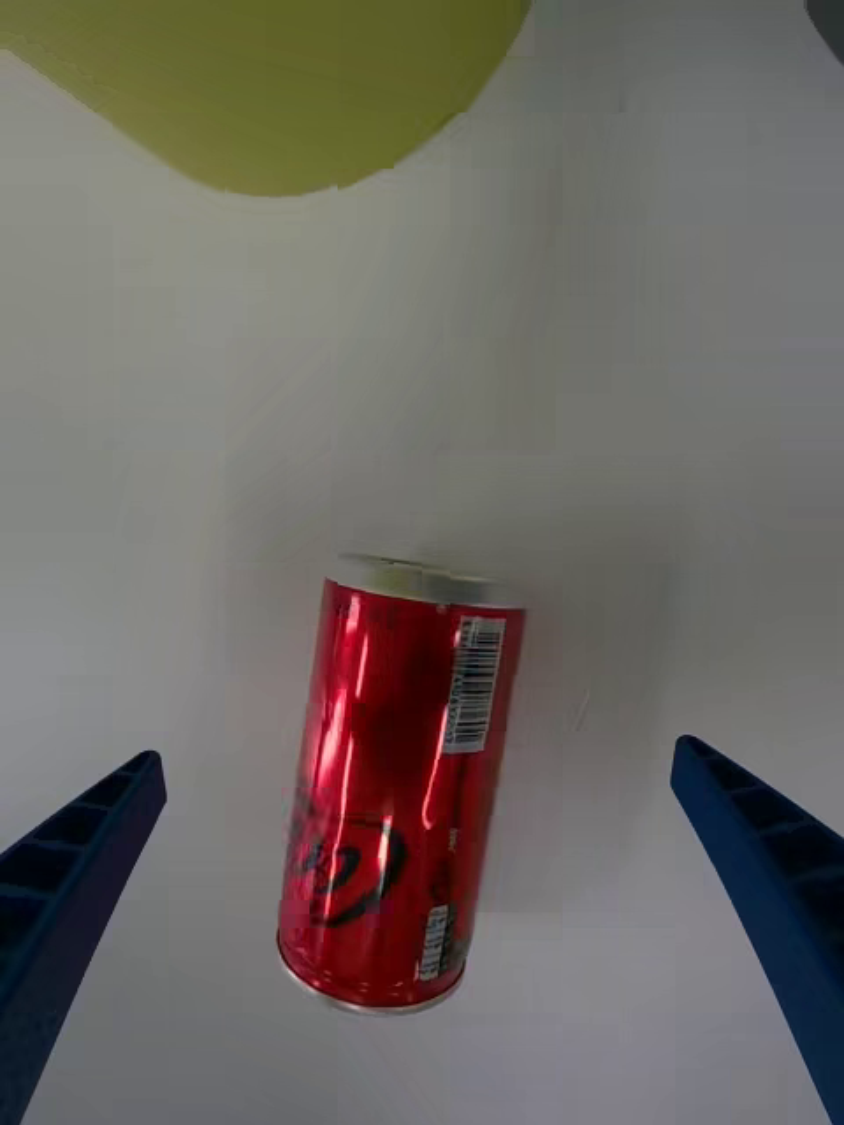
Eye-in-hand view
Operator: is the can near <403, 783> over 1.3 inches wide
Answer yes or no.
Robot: yes
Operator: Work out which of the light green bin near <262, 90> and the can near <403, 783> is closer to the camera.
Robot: the can
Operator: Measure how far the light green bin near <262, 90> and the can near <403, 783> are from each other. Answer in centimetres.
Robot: 19.2 centimetres
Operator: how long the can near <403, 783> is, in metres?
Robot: 0.105 metres
